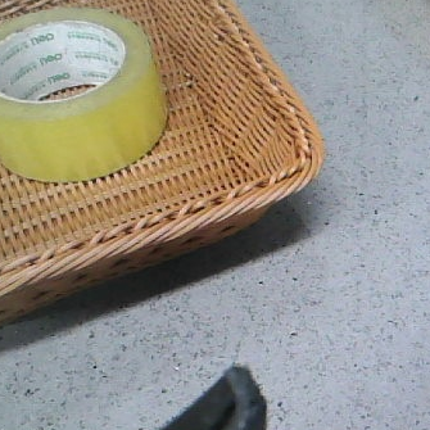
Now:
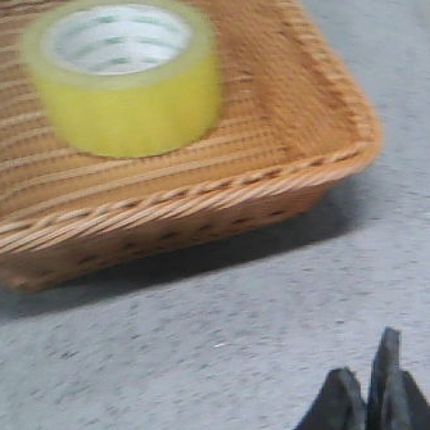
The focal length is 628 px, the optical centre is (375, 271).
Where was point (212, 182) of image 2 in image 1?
[158, 213]
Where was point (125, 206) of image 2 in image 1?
[72, 247]
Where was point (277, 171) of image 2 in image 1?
[222, 196]
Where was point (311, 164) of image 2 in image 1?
[254, 186]
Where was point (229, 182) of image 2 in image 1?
[174, 213]
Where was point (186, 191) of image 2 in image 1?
[132, 226]
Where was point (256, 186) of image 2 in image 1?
[200, 215]
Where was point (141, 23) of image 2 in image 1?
[75, 41]
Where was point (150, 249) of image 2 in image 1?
[104, 276]
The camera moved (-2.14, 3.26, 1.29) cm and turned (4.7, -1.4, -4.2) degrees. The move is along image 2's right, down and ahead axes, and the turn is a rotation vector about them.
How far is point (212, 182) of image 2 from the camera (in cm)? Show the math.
Same point in image 1: (158, 213)
Lens distortion: small
Without the rotation = (158, 213) rotated by (-4.7, 1.4, 4.2) degrees = (179, 250)
Parallax in y = 250 − 182 = 68 px
Pixels from centre = 250 − 271 = -21 px
Depth = (focal length × move down − pixels from centre × move ahead) ÷ parallax = (628 × 3.26 − (-21) × 1.29) ÷ 68 = (2047.28 − (-27.09)) ÷ 68 = 2074.37 ÷ 68 = 30.5 cm
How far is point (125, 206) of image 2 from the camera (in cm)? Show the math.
Same point in image 1: (72, 247)
Lens distortion: small
Without the rotation = (72, 247) rotated by (-4.7, 1.4, 4.2) degrees = (92, 277)
Parallax in y = 277 − 206 = 71 px
Pixels from centre = 277 − 271 = 6 px
Depth = (focal length × move down − pixels from centre × move ahead) ÷ parallax = (628 × 3.26 − 6 × 1.29) ÷ 71 = (2047.28 − 7.74) ÷ 71 = 2039.54 ÷ 71 = 28.7 cm
